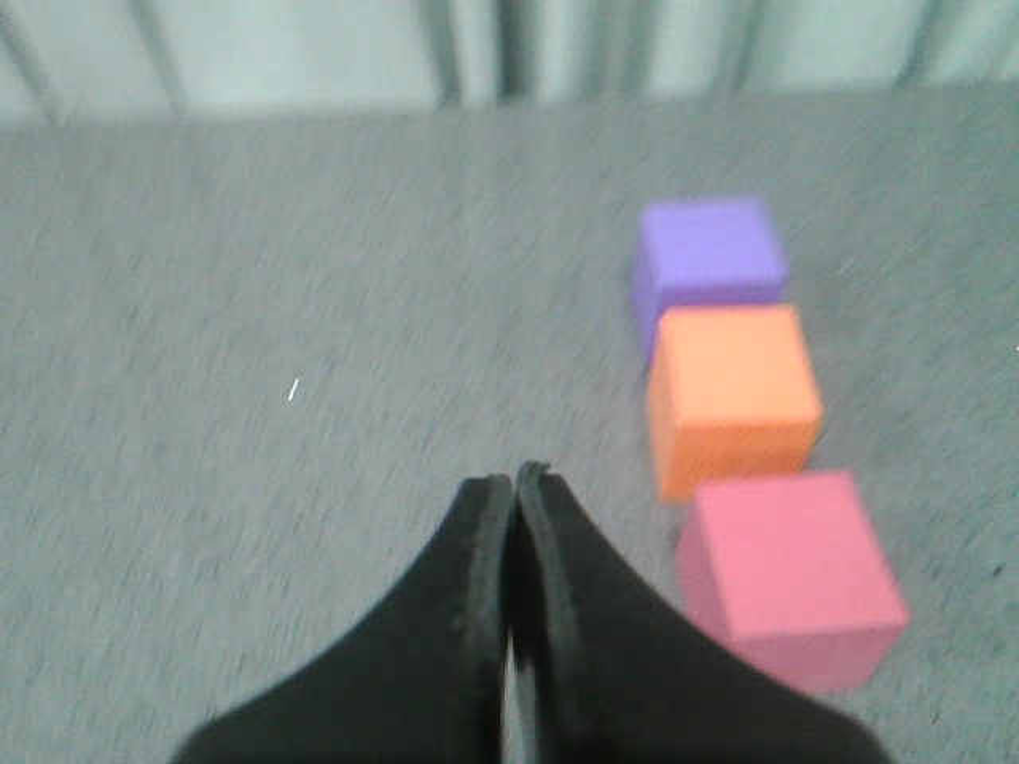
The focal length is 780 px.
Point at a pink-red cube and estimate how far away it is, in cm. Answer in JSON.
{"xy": [787, 580], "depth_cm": 27.2}
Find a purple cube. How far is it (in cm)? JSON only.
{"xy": [709, 250], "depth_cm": 39.5}
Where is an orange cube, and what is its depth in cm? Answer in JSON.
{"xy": [734, 398], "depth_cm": 32.9}
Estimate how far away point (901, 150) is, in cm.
55.0
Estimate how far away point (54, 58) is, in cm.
56.8
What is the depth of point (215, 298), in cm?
47.2
